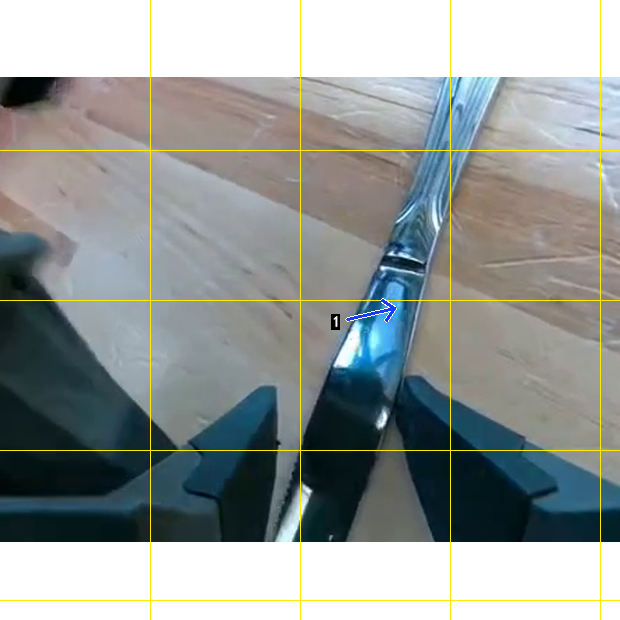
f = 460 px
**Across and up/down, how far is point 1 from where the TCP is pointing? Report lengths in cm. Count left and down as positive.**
(-1.1, -2.3)

